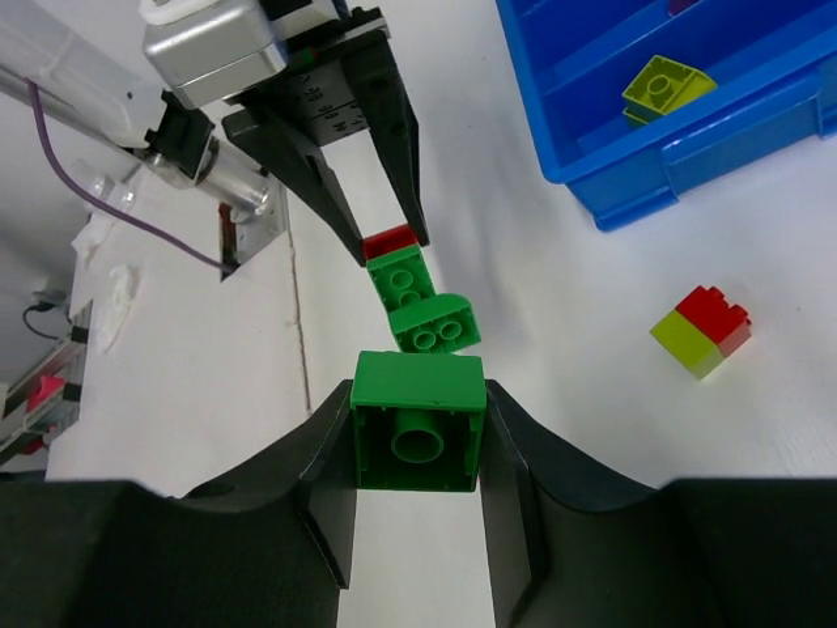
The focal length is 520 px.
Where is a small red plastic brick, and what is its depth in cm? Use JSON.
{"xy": [396, 238], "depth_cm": 30.3}
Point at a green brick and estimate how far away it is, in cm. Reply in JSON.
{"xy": [420, 404], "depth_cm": 12.0}
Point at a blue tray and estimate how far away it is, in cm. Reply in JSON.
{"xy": [580, 51], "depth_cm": 41.7}
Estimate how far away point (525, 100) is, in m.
0.33
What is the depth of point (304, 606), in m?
0.07
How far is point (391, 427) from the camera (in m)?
0.13
